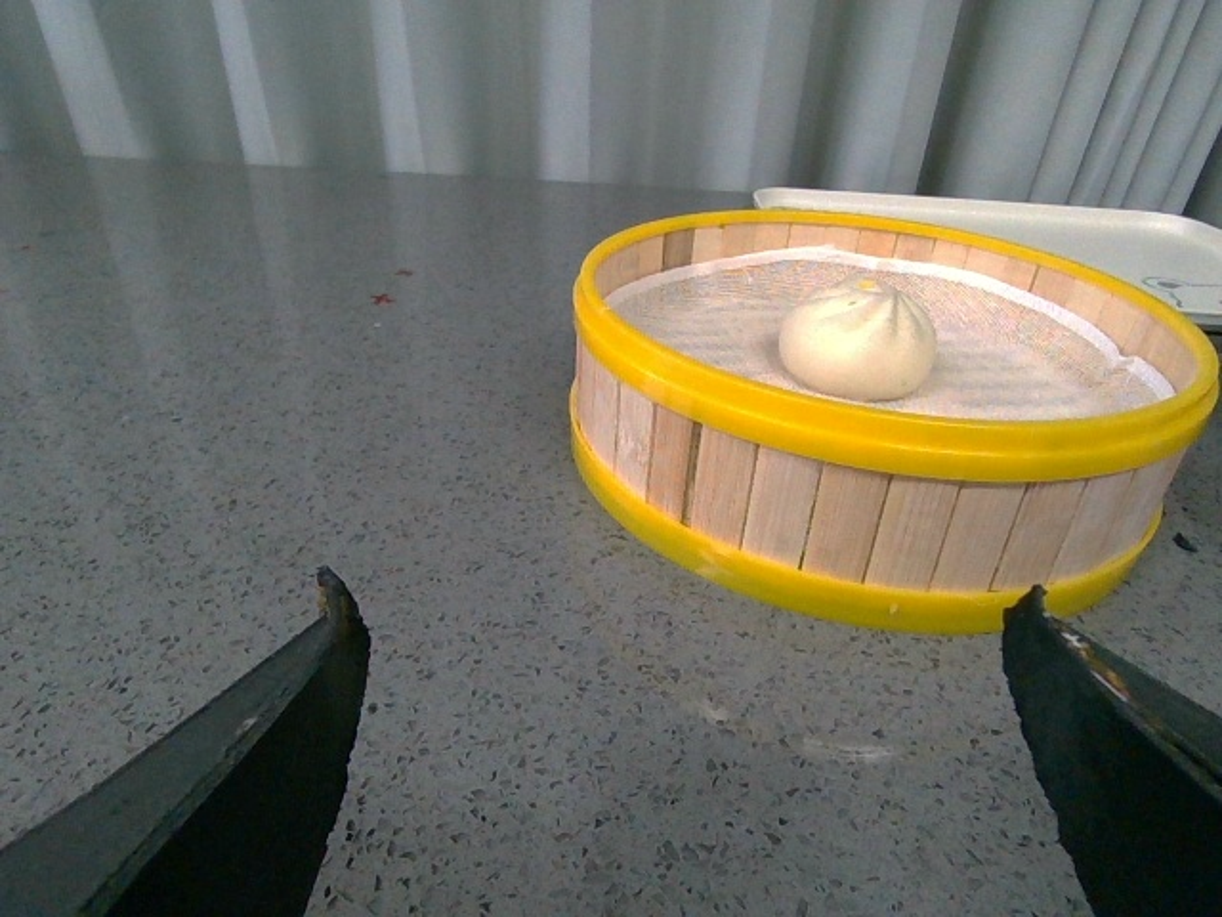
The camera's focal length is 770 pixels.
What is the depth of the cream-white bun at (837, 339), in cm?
27.5
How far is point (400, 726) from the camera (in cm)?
18.0
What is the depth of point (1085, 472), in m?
0.193
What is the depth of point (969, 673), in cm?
20.5
